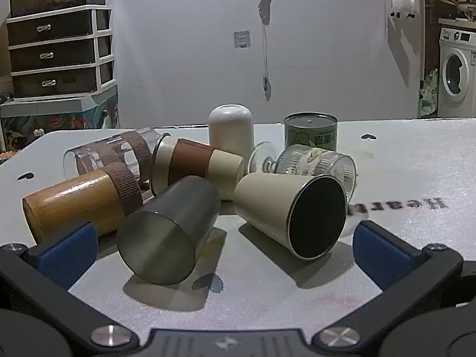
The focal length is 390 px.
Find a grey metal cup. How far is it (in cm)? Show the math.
Location: (161, 240)
Endpoints: (151, 199), (196, 261)
Span in pixels = √((196 - 151)² + (261 - 199)²) = 77 px
Physical span ≈ 6.7 cm
Distance = focal length · physical span / span in pixels = 390 · 6.7 / 77 = 33.9 cm
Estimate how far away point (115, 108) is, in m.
1.40
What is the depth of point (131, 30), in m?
1.35
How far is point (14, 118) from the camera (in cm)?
115.6
